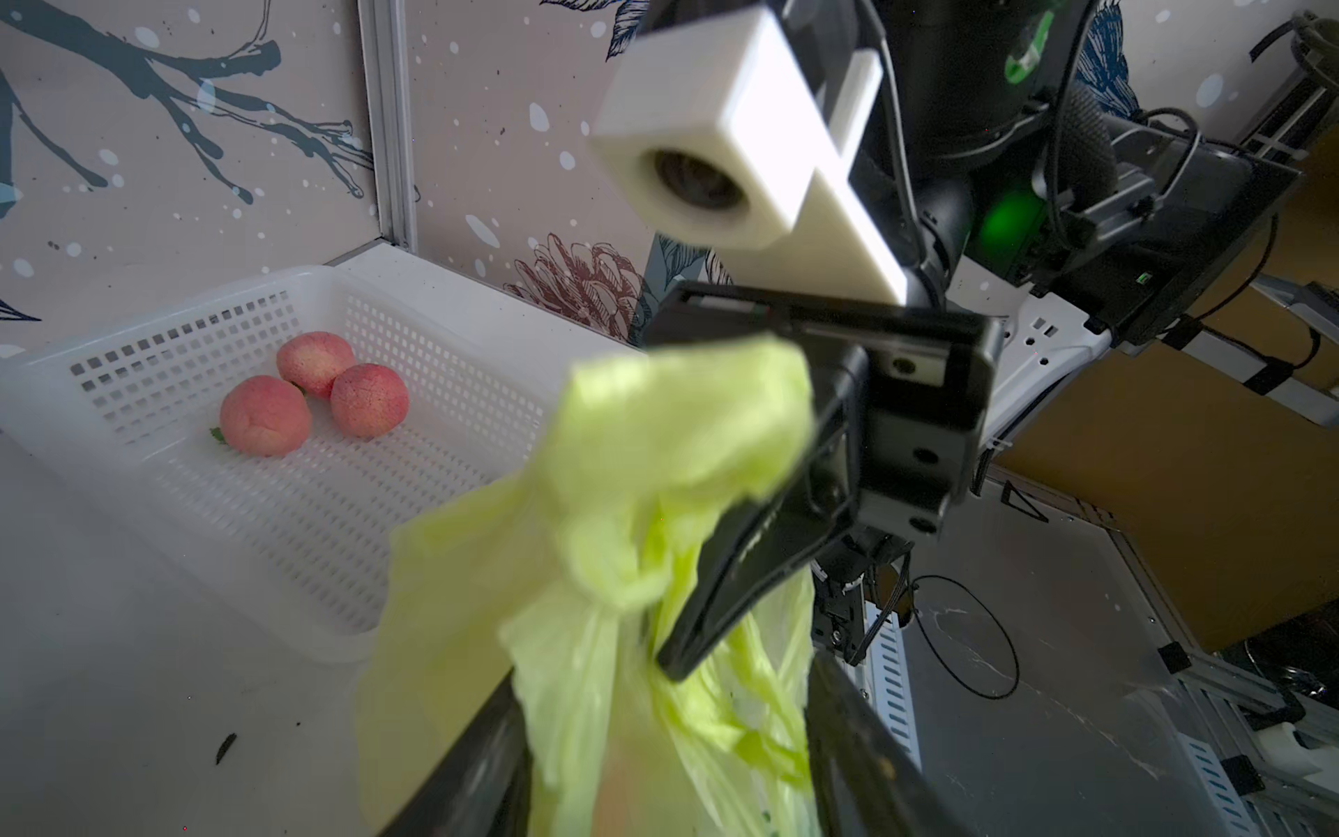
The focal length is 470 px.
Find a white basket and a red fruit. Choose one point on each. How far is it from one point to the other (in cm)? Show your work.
White basket: pixel (109, 405), depth: about 37.5 cm
Red fruit: pixel (262, 413), depth: about 40.6 cm
Offset across the image: about 9.7 cm
Depth offset = 40.6 - 37.5 = 3.1 cm
Straight-line distance = sqrt(offset across the image^2 + depth offset^2) = sqrt(9.7^2 + 3.1^2) = 10.2 cm
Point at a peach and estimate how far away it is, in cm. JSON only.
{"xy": [314, 358], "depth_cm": 46.0}
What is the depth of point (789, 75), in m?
0.083
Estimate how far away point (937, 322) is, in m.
0.123
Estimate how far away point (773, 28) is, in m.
0.077
